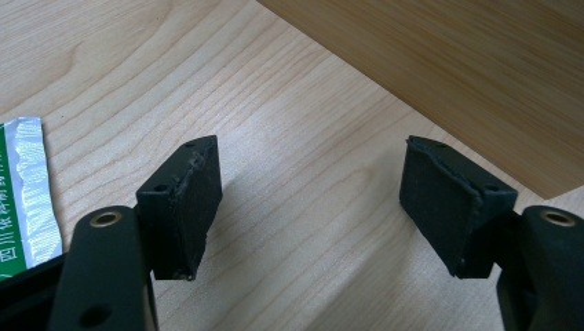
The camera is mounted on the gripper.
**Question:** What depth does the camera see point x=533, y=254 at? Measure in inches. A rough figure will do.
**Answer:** Roughly 2in.

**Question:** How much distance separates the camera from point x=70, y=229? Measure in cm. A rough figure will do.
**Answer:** Roughly 10cm.

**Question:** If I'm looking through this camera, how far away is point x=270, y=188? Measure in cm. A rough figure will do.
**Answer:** Roughly 11cm.

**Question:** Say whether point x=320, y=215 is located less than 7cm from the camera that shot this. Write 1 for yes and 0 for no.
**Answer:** 0

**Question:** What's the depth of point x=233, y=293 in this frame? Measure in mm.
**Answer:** Roughly 91mm.

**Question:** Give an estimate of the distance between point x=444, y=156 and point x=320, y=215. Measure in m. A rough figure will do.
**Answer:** Roughly 0.04m.

